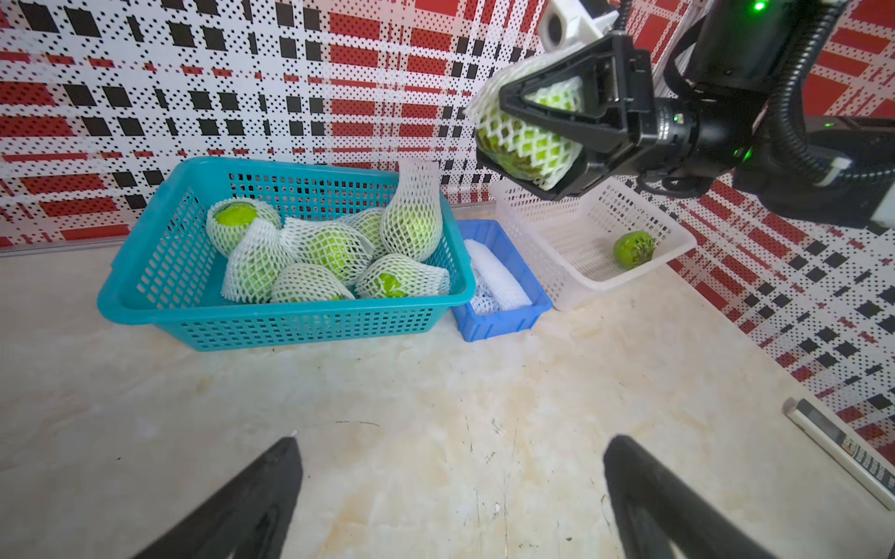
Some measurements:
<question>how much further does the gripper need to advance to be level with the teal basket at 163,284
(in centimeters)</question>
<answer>22.9</answer>
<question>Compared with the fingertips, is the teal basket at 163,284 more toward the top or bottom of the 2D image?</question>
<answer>top</answer>
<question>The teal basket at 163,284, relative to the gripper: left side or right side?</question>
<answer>left</answer>
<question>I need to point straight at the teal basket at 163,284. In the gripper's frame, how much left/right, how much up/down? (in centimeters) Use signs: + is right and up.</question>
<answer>[-30.4, -6.8]</answer>
